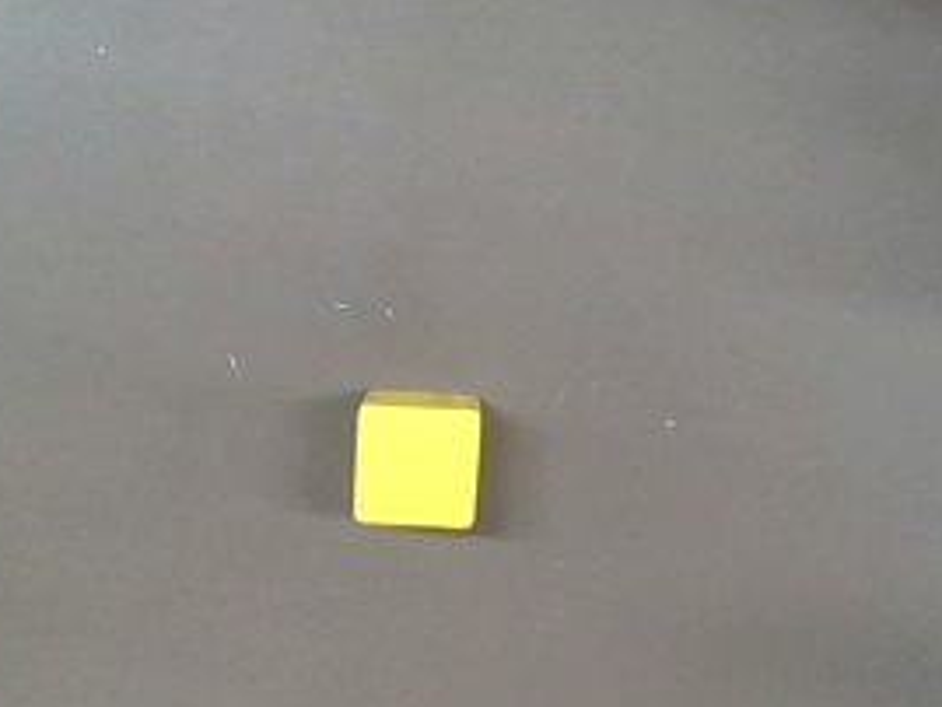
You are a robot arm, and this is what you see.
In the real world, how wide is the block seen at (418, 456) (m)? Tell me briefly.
I'd estimate 0.051 m.

